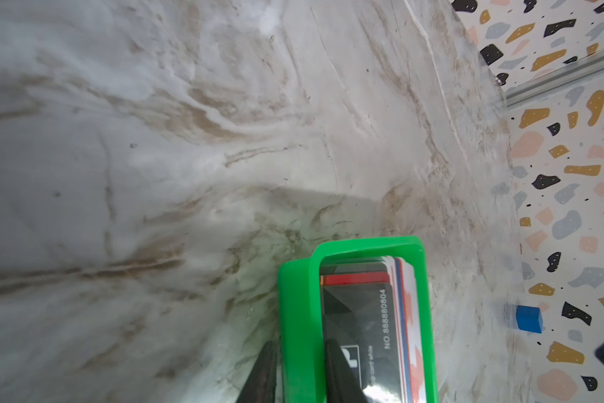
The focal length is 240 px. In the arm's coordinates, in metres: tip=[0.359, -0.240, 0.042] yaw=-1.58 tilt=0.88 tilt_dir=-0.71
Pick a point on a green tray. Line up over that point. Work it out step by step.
Green tray: pixel (295, 363)
Where the gripper would land: (298, 358)
Error right in the picture ≈ 0.006 m
Error up in the picture ≈ -0.006 m
Picture right, in the arm's axes = (cos(yaw), sin(yaw)) = (cos(-1.58), sin(-1.58)) = (-0.009, -1.000)
Picture up, in the arm's axes = (-sin(yaw), cos(yaw)) = (1.000, -0.009)
Move = error right × picture right + error up × picture up = 0.006 × (-0.009, -1.000) + (-0.006) × (1.000, -0.009) = (-0.006, -0.006) m
New position = tip + move = (0.359, -0.240) + (-0.006, -0.006) = (0.353, -0.246) m
Distance to move = √((-0.006)² + (-0.006)²) = 0.008 m
Lined up already (within 0.02 m)? 0.008 < 0.02, so yes
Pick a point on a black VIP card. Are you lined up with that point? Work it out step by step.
Black VIP card: pixel (359, 308)
Where the gripper would land: (298, 358)
Error right in the picture ≈ 0.037 m
Error up in the picture ≈ 0.014 m
Picture right, in the arm's axes = (cos(yaw), sin(yaw)) = (cos(-1.58), sin(-1.58)) = (-0.009, -1.000)
Picture up, in the arm's axes = (-sin(yaw), cos(yaw)) = (1.000, -0.009)
Move = error right × picture right + error up × picture up = 0.037 × (-0.009, -1.000) + 0.014 × (1.000, -0.009) = (0.014, -0.037) m
New position = tip + move = (0.359, -0.240) + (0.014, -0.037) = (0.373, -0.277) m
Distance to move = √(0.014² + (-0.037)²) = 0.040 m
Lined up (within 0.02 m)? 0.040 ≥ 0.02, so no
